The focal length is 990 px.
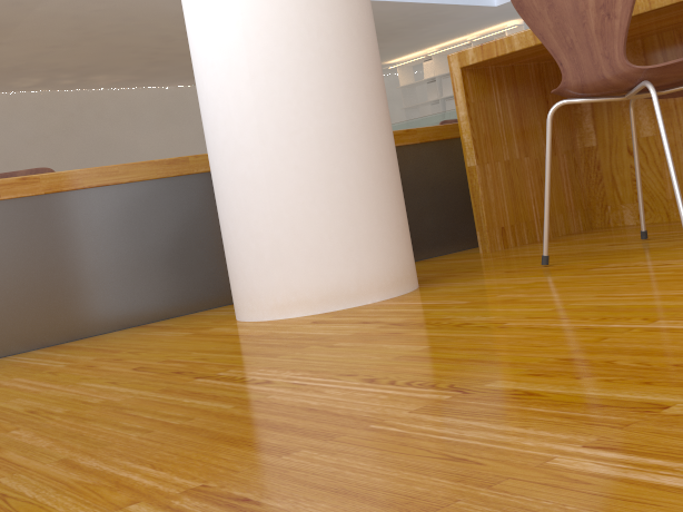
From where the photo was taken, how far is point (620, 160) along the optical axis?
2.99m

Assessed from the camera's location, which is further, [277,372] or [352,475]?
[277,372]

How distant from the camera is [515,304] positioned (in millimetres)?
1722

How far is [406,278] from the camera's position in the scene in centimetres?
221

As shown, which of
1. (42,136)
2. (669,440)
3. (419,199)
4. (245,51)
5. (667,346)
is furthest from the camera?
(42,136)

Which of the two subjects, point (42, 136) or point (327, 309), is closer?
point (327, 309)

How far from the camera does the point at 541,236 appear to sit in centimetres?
301

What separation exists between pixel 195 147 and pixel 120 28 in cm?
392

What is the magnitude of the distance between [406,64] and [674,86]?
1293 cm

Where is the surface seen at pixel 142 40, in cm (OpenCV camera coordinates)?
(-228, -249, 1151)

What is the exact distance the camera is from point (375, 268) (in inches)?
84.4

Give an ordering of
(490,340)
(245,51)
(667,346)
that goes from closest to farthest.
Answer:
(667,346) < (490,340) < (245,51)

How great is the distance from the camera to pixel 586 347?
1.22m

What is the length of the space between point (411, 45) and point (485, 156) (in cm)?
1095

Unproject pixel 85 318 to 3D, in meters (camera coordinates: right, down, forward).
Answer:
(-0.62, 0.15, 2.49)

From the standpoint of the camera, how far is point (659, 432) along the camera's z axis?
814 millimetres

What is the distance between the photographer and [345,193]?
2113 millimetres

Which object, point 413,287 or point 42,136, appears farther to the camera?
point 42,136

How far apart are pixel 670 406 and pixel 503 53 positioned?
196 cm

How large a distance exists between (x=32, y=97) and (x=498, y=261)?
39.0 ft

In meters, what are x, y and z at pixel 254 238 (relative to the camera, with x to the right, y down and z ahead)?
(-0.19, -0.04, 2.15)

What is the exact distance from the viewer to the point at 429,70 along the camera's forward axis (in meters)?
14.5

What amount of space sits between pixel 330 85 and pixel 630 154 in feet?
4.09
